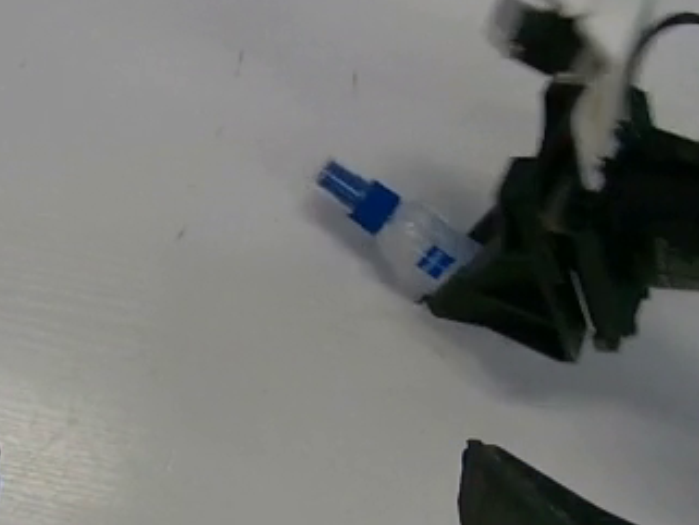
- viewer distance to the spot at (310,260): 17 inches.
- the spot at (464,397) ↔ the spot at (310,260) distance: 4 inches.
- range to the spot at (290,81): 18 inches.
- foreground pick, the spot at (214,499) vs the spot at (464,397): The spot at (214,499).
